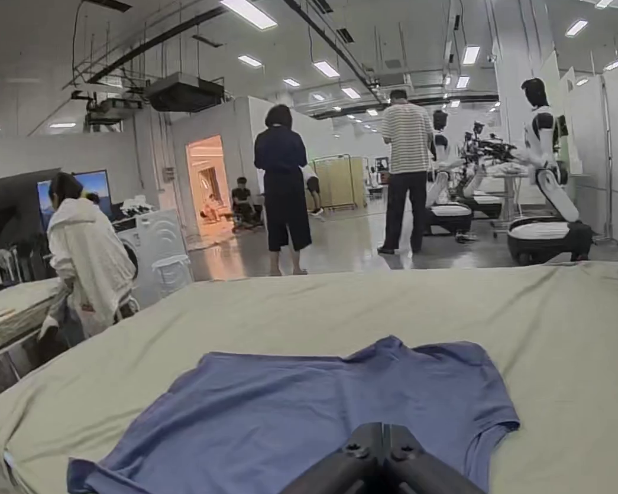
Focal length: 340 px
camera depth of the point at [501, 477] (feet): 0.9
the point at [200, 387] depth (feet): 2.1
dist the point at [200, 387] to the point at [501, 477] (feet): 1.8
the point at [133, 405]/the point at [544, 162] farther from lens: point at [544, 162]
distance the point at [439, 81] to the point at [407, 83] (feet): 2.7
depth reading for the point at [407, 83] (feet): 26.5
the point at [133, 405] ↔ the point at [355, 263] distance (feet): 9.5
